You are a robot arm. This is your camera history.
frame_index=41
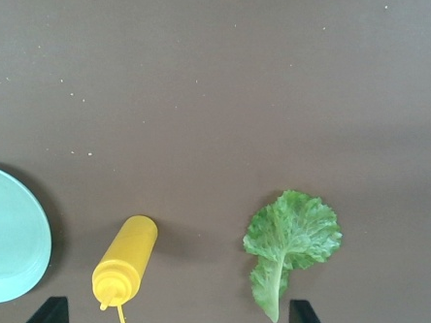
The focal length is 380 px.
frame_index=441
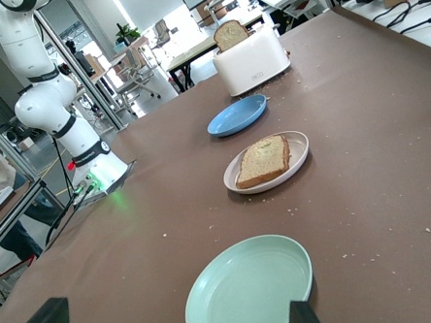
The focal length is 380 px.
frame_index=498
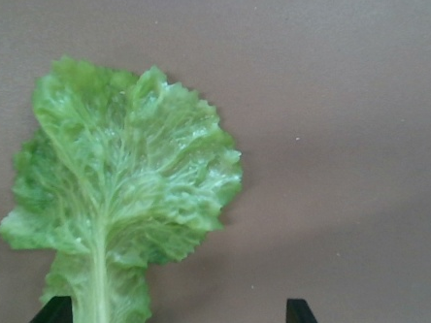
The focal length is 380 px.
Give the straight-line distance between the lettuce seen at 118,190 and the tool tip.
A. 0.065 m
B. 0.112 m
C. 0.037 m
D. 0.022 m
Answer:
A
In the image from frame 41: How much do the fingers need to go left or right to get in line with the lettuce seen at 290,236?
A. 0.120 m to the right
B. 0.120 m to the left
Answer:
A
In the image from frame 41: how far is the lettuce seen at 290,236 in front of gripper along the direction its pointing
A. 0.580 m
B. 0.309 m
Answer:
B
